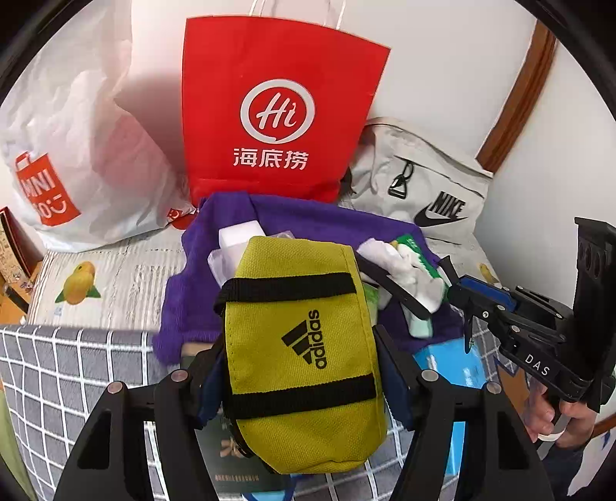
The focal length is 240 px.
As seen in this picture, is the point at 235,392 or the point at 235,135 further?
the point at 235,135

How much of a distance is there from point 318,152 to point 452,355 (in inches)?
11.61

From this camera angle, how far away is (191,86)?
0.585ft

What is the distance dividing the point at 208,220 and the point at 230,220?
0.031 metres

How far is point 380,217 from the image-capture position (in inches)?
13.96

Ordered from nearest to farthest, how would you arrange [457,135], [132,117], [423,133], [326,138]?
1. [132,117]
2. [326,138]
3. [423,133]
4. [457,135]

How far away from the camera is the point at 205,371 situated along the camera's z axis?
7.7cm

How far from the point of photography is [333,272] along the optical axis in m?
0.111

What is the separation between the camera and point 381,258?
0.312 metres

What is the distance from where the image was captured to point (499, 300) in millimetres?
148

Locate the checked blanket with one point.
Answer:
[69,370]

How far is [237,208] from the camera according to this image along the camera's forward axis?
0.299 m

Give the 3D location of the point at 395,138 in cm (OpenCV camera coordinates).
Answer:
(14.3, -20.2, 30.9)

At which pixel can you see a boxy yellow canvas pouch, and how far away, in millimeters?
(304, 358), 93 millimeters

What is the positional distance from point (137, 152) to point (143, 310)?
0.181m

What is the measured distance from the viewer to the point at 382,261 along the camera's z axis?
1.013 feet

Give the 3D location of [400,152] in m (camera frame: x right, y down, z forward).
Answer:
(0.152, -0.181, 0.318)

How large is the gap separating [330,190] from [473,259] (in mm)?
365

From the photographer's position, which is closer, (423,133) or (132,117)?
(132,117)
